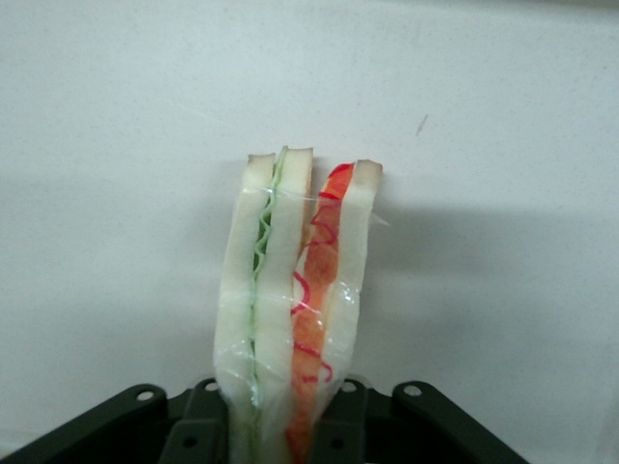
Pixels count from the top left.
Q: Which is at a greater distance from the camera, the spot at [308, 253] or the spot at [602, 400]?
A: the spot at [602, 400]
Q: Between the spot at [325, 431] and the spot at [465, 207], how far is it, in cm?
A: 12.5 cm
Q: Is the spot at [92, 253] out past 30 cm from the camera? Reply YES or NO.
A: NO
Q: Give me the depth of the spot at [229, 246]. In cm, please.
A: 12.4 cm
Q: From where this photo was taken, how far away is the spot at [524, 56], in cm?
A: 16.2 cm
Q: From this vantage point, how far off is the spot at [325, 431], in cm?
A: 9.0 cm
Q: Report the depth value at the spot at [465, 207]. In cm, please.
A: 17.6 cm
Q: What is the true 3D distance from the spot at [308, 253] to the spot at [602, 400], in cm?
A: 18.7 cm
